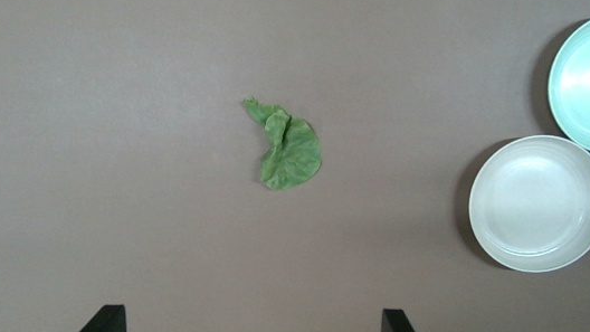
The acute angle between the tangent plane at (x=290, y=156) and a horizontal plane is 1°.
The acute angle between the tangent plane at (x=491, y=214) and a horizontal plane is 8°.
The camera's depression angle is 85°.
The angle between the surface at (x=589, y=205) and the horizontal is 30°.
